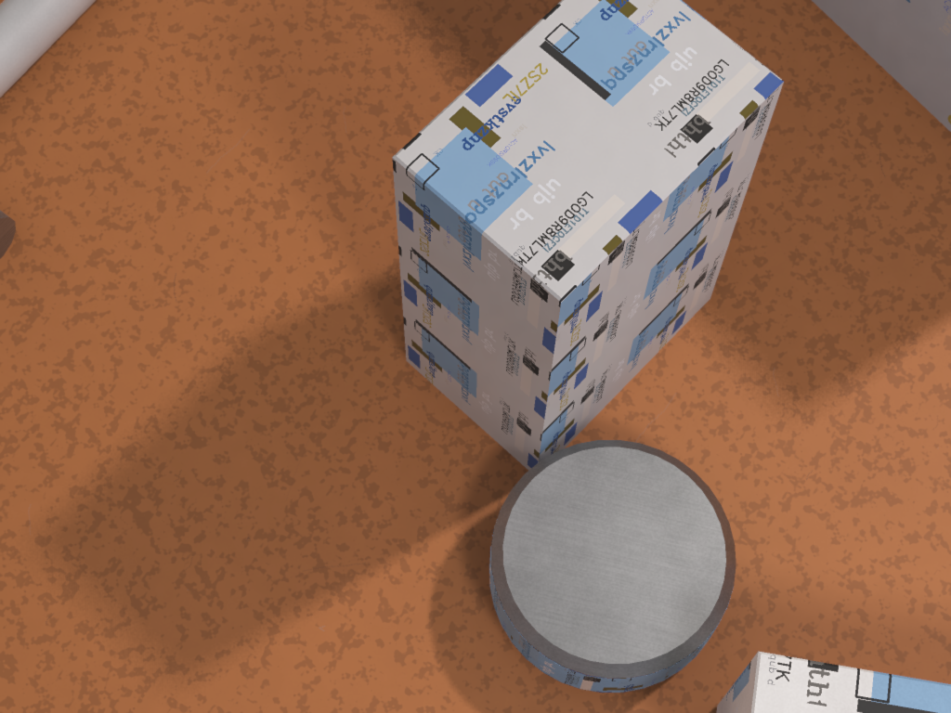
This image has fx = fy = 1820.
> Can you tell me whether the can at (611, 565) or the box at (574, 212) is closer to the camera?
the box
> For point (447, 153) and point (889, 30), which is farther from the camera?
point (889, 30)
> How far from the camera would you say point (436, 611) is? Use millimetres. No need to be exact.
653 mm
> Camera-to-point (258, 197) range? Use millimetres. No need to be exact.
711 mm
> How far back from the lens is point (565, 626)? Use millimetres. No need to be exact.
616 mm
